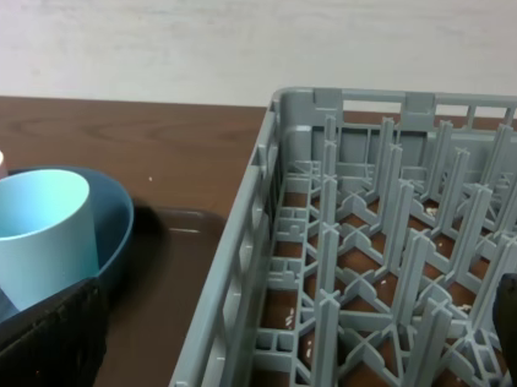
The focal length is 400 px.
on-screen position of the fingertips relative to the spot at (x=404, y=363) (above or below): above
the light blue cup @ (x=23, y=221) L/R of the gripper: left
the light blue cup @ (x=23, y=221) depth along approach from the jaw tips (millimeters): 168
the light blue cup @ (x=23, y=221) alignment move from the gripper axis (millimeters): 194 left, 84 down
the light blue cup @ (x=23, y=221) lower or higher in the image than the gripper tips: higher
